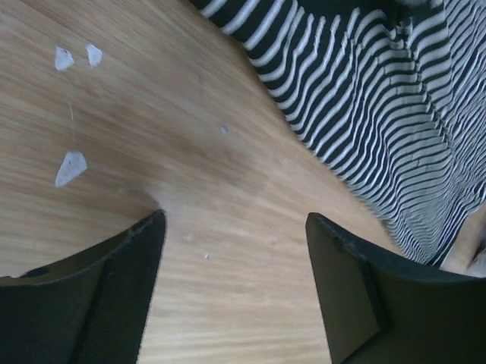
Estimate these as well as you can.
the small white scrap at 73,166 left-right relation to gripper = left
sideways alignment to the striped cloth at 375,81 = right by 93 mm
fingers to the striped cloth at 375,81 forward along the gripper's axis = 99 mm
